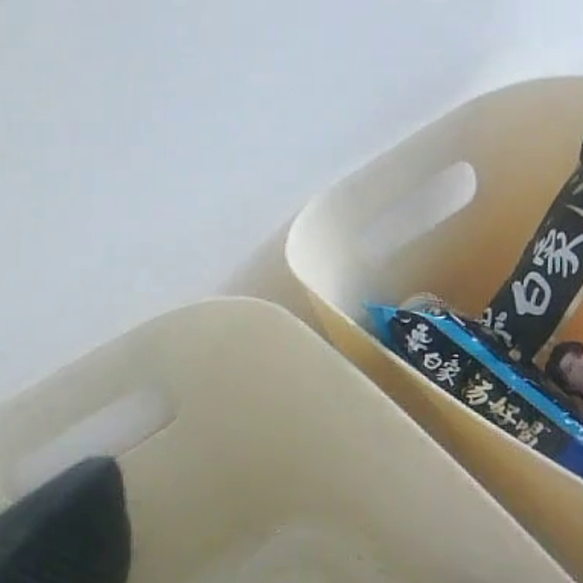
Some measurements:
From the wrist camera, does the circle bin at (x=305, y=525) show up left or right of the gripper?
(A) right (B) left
(B)
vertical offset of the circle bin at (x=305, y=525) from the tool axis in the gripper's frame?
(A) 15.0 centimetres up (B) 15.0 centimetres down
(B)
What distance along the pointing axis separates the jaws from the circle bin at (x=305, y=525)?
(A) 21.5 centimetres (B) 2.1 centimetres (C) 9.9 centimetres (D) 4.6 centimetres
(A)
